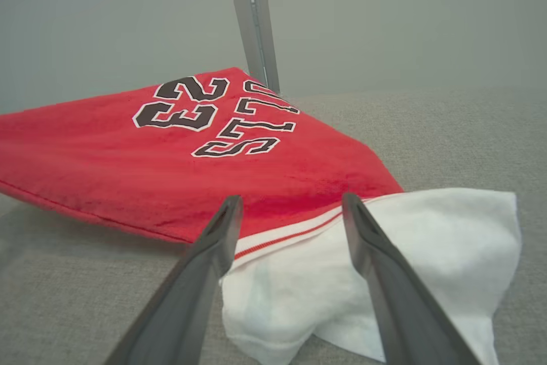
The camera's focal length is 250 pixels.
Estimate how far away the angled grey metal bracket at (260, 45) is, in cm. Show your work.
Physical size ≈ 6.6 cm
Edges: (243, 48), (273, 44)
Size in the image = √((273 − 243)² + (48 − 44)²) = 30 px
Depth = focal length × physical size ÷ size in the image = 250 × 6.6 ÷ 30 = 55.0 cm
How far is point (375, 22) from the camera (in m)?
0.485
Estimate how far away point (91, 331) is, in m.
0.142
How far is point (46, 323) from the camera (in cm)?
14.9
